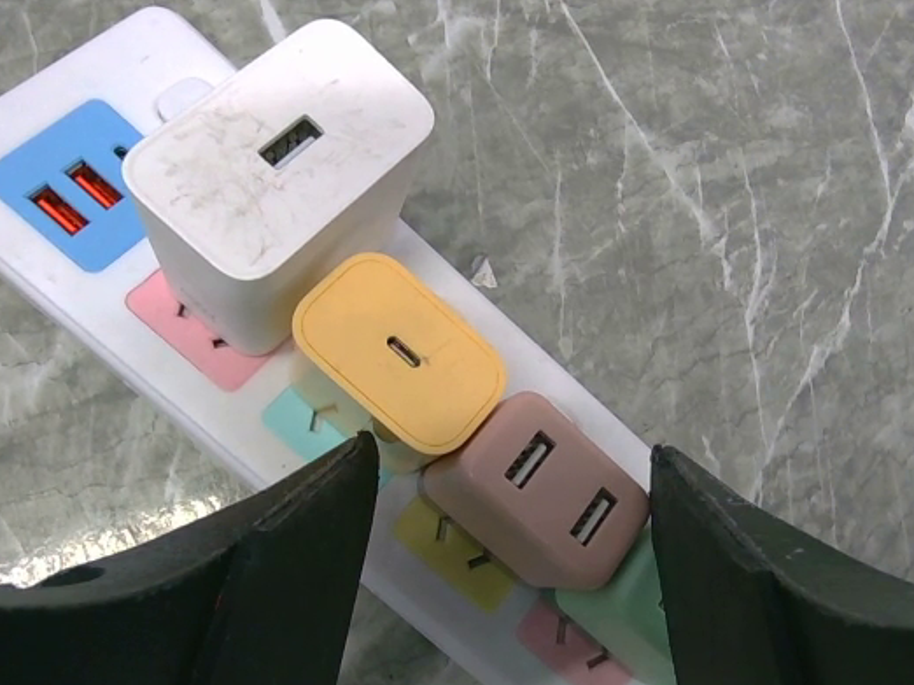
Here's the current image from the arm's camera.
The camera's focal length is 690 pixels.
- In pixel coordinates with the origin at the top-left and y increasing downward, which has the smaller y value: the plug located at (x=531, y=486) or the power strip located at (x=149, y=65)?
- the power strip
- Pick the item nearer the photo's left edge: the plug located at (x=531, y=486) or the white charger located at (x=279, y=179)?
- the white charger
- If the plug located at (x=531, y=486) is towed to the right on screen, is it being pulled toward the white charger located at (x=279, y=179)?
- no
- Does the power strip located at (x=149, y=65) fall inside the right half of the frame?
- no
